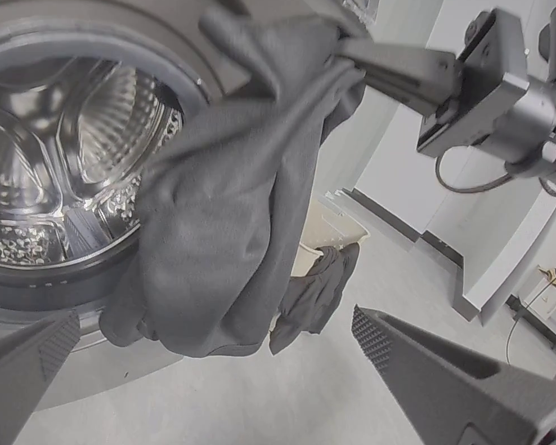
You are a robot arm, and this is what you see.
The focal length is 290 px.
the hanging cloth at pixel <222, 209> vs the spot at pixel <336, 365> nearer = the hanging cloth at pixel <222, 209>
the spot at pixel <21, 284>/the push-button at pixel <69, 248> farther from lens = not in frame
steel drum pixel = <20, 151>
